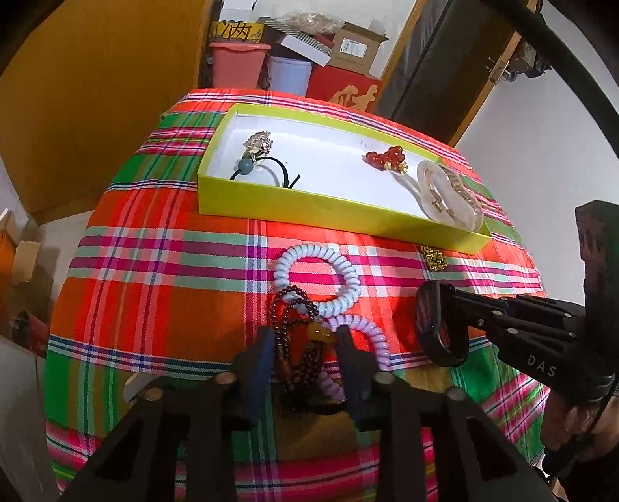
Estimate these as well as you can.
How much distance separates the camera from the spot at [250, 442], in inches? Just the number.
3
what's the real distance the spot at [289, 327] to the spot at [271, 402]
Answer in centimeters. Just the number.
4
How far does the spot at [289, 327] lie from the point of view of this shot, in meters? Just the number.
0.13
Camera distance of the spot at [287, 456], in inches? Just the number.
3
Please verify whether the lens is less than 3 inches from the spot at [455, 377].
Nope
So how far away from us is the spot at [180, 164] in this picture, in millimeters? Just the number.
187
